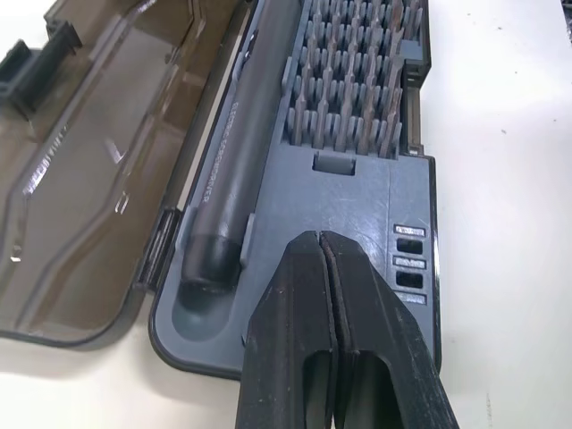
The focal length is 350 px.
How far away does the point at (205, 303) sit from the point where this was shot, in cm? 9.7 cm
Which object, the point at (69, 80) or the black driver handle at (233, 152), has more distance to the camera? the point at (69, 80)
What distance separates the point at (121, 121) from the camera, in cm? 14.6 cm
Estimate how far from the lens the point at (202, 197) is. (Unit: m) 0.105 m
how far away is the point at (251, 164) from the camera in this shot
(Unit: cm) 10.9 cm
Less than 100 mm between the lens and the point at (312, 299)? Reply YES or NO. YES
